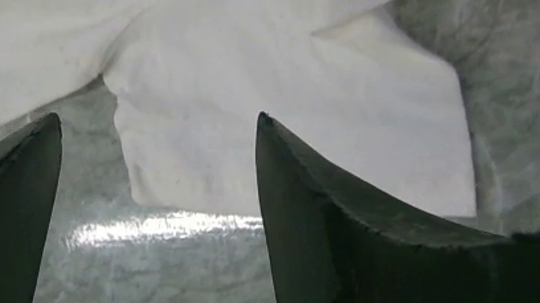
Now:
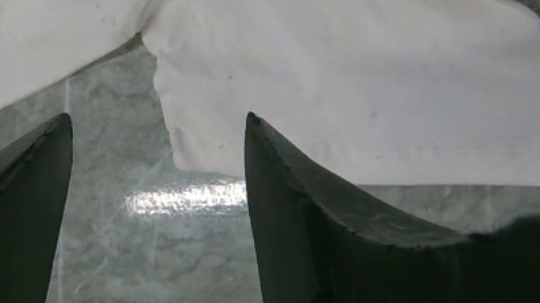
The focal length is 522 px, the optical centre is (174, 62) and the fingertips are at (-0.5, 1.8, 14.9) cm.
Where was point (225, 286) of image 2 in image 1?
out of view
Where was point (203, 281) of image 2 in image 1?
out of view
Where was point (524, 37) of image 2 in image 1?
[443, 85]
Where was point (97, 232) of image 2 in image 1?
[54, 266]
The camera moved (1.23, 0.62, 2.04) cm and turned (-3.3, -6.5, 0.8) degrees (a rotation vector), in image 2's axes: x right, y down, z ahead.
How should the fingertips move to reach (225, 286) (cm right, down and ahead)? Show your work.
Same point in image 1: out of view, so can't triangulate
Depth ≈ 30.4 cm
Right of the camera ≈ 3.0 cm
Down from the camera ≈ 13.2 cm
Offset = (right, down, depth) - fingertips = (3.0, 13.2, 30.4) - (-0.5, 1.8, 14.9) = (3.5, 11.4, 15.5) cm
Would the fingertips close on that exact spot? no
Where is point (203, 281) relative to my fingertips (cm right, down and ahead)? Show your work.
Same point in image 1: out of view, so can't triangulate
Depth ≈ 31.1 cm
Right of the camera = (x - centre x) × depth / focal length = (203 - 174) × 31.1 / 522 = 1.7 cm
Down from the camera = (y - centre y) × depth / focal length = (281 - 62) × 31.1 / 522 = 13.0 cm
Offset = (right, down, depth) - fingertips = (1.7, 13.0, 31.1) - (-0.5, 1.8, 14.9) = (2.2, 11.2, 16.2) cm
Would the fingertips close on that exact spot? no
